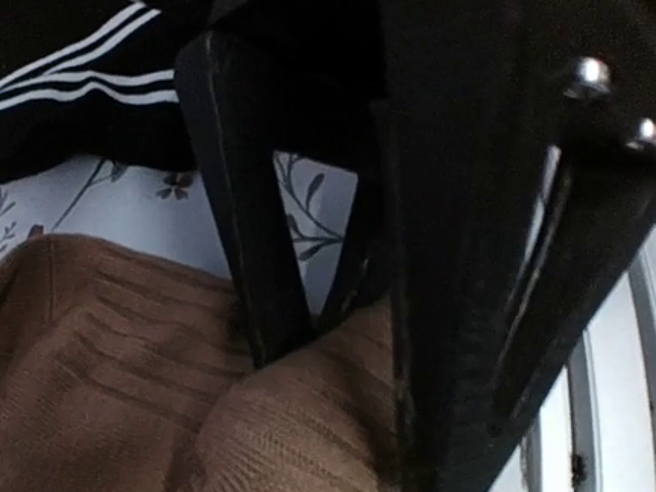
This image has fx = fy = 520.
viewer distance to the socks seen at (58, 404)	4 inches
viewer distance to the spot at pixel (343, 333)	4 inches
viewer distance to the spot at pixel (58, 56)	6 inches
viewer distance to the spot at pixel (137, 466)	4 inches
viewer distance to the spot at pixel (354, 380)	3 inches
